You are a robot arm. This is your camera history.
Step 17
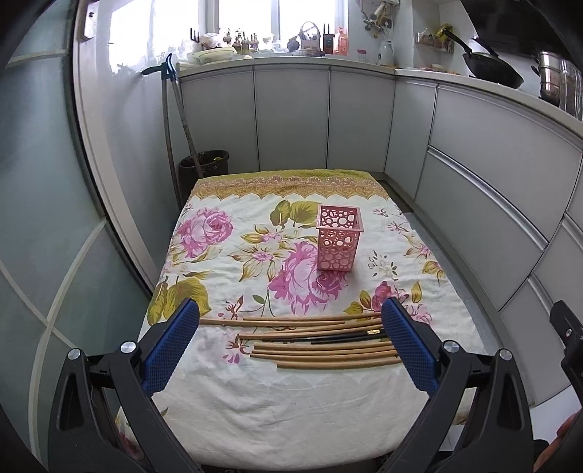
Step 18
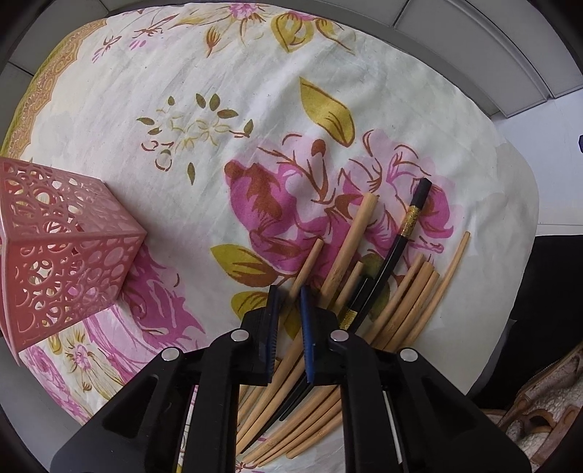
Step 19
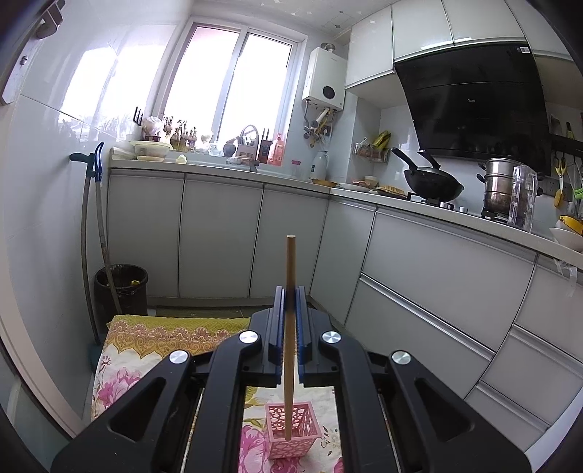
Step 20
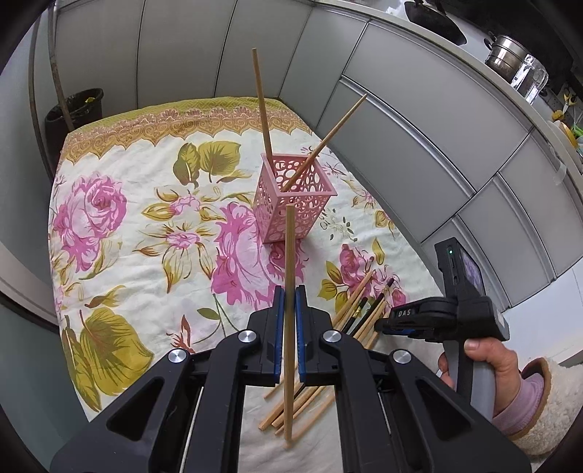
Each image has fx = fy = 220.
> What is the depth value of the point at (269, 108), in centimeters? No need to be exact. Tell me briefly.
Estimated at 54 centimeters.
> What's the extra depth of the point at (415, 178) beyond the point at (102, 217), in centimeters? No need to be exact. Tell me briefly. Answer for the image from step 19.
Estimated 44 centimeters.
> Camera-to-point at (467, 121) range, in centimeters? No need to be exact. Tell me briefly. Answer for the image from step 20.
Estimated at 47 centimeters.
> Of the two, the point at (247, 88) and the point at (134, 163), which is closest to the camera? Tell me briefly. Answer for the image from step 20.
Closer: the point at (134, 163)
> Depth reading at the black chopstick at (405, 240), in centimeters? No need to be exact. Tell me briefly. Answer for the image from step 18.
Maybe 12 centimeters.
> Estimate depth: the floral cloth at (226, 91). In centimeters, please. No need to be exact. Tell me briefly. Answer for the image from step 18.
About 12 centimeters.
